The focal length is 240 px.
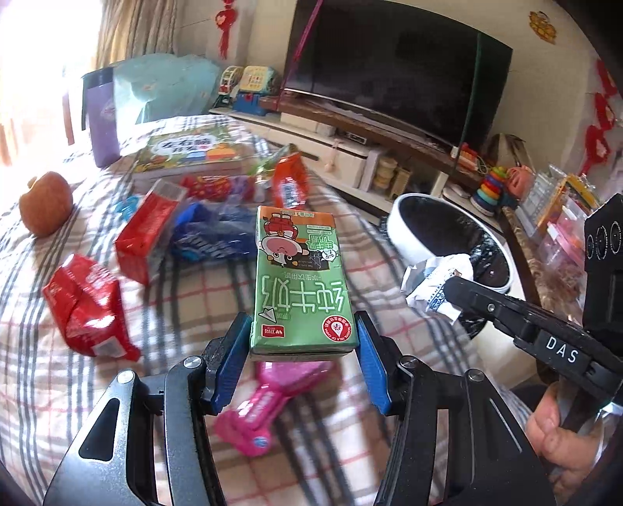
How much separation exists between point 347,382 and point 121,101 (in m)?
2.025

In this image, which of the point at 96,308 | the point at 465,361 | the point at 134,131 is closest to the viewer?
the point at 96,308

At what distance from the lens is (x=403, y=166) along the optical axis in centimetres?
110.2

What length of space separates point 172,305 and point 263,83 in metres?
1.561

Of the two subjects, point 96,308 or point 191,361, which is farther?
point 96,308

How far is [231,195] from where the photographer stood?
0.894ft

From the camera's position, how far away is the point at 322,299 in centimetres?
11.2

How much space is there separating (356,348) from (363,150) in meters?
1.173

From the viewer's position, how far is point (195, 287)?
182mm

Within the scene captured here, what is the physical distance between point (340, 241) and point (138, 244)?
0.196m

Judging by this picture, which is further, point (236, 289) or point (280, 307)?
point (236, 289)

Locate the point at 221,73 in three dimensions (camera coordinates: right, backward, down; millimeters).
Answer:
(-561, -1299, -1317)

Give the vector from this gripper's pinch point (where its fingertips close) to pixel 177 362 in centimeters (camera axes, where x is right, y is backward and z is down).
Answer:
(-8.3, -0.6, 3.7)

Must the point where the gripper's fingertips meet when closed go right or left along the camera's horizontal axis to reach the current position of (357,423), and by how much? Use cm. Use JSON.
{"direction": "right", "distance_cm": 3.7}

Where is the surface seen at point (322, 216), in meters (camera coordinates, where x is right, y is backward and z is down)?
(0.014, -0.146, -0.024)

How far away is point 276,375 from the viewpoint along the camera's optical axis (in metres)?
0.136

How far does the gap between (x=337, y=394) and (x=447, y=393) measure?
9.4cm

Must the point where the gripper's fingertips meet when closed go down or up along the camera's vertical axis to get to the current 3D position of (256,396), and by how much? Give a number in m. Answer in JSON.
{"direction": "down", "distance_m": 0.052}

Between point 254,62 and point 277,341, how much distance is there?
2.015m

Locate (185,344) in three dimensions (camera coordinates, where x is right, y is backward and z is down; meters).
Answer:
(-0.079, -0.147, 0.062)

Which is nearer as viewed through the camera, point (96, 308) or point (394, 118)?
point (96, 308)

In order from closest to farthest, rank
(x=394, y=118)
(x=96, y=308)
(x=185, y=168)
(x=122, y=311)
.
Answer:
(x=96, y=308) → (x=122, y=311) → (x=185, y=168) → (x=394, y=118)

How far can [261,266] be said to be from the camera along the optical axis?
116 millimetres

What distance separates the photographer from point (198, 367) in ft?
0.236

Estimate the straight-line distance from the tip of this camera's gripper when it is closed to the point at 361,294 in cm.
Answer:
9.7

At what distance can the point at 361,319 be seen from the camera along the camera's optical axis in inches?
4.19

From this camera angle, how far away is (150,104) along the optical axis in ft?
3.519
